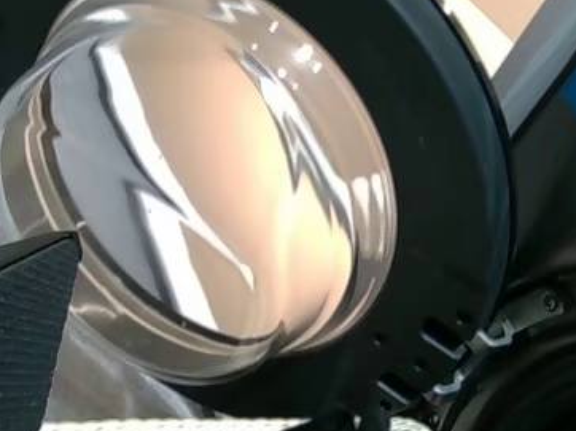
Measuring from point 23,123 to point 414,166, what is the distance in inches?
11.03

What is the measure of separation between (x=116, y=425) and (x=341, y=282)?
159mm

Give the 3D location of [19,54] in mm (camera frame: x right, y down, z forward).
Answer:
(-200, -120, 454)

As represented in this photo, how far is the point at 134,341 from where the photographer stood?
1.658 feet

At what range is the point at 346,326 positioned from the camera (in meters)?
0.431

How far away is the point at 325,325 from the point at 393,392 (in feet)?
0.251

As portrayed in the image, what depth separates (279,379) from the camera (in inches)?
19.04

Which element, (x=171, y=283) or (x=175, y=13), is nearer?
(x=175, y=13)

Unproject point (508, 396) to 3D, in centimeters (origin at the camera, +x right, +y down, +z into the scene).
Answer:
(14.7, 12.1, 42.3)

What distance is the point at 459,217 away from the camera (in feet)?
1.182

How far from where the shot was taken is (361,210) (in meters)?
0.372

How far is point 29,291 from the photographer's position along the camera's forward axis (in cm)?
9.1

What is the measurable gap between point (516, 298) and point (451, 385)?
0.087 m

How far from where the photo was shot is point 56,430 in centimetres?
33.7

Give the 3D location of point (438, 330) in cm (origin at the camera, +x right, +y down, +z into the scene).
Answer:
(9.8, 7.5, 41.3)

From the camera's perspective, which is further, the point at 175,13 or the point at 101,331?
the point at 101,331

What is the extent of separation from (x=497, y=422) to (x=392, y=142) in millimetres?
216

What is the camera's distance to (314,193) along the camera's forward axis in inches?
14.76

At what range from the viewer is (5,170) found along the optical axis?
1.506 ft

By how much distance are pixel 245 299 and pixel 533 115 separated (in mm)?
231
